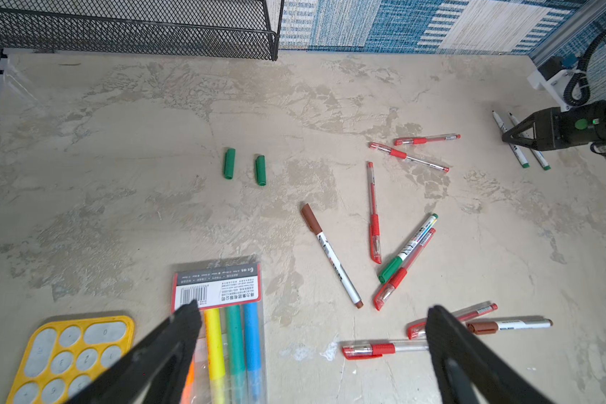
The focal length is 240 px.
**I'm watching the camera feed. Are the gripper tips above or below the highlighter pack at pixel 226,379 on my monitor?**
above

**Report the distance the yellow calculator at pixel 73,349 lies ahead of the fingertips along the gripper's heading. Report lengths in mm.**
approx. 73 millimeters

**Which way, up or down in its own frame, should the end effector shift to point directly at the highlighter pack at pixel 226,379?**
down

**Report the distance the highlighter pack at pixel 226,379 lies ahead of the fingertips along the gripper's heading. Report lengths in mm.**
approx. 69 millimeters

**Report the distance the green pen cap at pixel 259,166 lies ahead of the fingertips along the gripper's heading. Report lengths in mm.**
approx. 257 millimeters

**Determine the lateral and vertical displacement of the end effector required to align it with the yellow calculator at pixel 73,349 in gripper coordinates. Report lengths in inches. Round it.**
9 inches to the left / 6 inches down

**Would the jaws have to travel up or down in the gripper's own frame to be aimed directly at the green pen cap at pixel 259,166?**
down

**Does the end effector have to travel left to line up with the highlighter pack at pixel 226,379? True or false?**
true

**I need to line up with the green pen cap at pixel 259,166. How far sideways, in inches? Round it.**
3 inches to the left

